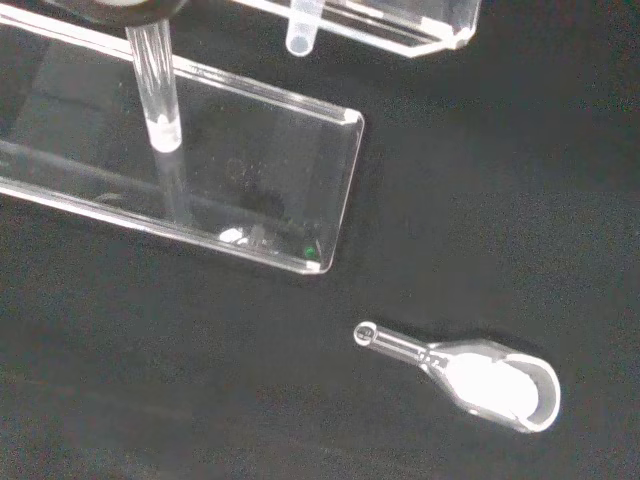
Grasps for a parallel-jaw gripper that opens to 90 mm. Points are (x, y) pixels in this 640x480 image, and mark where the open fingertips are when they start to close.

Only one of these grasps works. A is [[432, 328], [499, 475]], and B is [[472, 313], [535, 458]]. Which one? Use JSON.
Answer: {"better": "B", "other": "slips"}

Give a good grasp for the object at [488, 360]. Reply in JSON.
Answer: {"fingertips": [[485, 415], [515, 337]]}

